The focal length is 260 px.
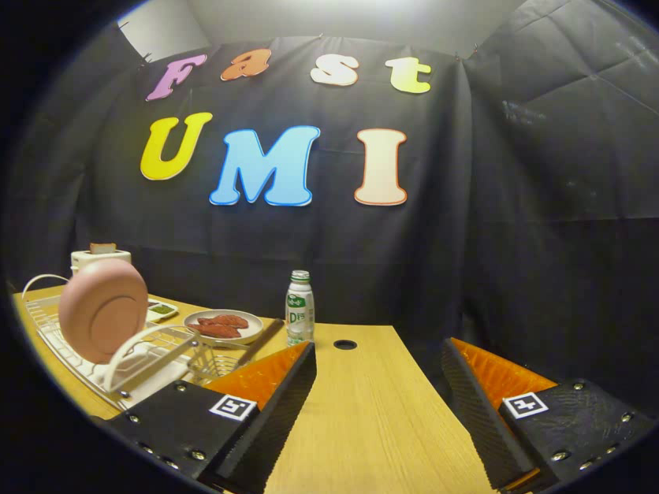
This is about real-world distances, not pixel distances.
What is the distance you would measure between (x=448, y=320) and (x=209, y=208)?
871mm

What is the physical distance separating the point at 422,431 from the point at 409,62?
134.9cm

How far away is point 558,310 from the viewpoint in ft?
1.217

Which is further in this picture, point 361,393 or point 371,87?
point 371,87

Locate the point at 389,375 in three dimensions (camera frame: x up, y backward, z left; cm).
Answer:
(-23.3, -35.3, -8.4)

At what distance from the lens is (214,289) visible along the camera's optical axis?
0.746 m

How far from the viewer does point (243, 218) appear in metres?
0.763

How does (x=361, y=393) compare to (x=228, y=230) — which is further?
(x=228, y=230)

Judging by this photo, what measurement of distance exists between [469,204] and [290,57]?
1.032m

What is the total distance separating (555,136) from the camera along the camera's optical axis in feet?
1.215

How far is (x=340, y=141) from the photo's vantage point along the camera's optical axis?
78.2 centimetres

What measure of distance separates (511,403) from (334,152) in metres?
0.830

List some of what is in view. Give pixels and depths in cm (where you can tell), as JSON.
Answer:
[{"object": "small bottle", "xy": [299, 308], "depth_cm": 49.5}, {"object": "toaster", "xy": [100, 258]}, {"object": "wooden table", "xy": [376, 421], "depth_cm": 23.0}, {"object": "white wire dish rack", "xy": [132, 362]}]

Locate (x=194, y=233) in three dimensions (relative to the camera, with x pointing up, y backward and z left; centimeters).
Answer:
(4.6, -76.2, 44.5)

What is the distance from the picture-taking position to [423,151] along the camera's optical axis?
777 millimetres

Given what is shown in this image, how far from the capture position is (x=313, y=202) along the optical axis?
2.502 feet

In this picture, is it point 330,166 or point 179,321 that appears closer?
point 179,321

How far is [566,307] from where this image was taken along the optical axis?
0.350m
